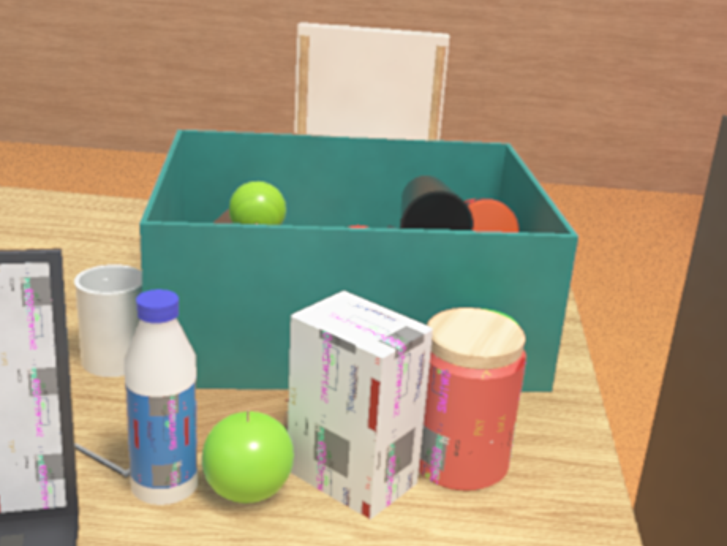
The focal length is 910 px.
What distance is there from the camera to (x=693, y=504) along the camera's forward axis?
119.4 centimetres

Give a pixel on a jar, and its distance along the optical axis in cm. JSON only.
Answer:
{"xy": [471, 399], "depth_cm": 71.6}

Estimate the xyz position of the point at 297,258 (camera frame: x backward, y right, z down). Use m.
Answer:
(-0.830, -0.060, -0.013)

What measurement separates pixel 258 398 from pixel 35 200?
613 mm

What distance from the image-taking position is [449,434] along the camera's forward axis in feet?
2.409

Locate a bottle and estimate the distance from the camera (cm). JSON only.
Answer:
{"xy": [161, 402], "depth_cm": 68.6}

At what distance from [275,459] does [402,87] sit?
6.528 ft

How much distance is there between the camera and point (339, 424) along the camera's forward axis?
711mm

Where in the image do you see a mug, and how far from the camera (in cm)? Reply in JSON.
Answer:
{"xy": [106, 317], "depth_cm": 86.4}

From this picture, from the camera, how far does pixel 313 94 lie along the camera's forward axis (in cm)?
259.3

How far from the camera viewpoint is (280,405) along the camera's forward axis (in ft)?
2.827

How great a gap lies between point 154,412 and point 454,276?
1.011 feet

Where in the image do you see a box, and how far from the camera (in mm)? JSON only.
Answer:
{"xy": [357, 401], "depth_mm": 689}

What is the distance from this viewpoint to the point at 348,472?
720mm

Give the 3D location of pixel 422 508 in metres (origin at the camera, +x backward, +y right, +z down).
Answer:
(-0.737, 0.048, 0.192)

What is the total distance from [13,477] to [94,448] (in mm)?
117

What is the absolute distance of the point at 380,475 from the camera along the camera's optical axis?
0.711 metres

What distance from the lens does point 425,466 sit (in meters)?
0.761
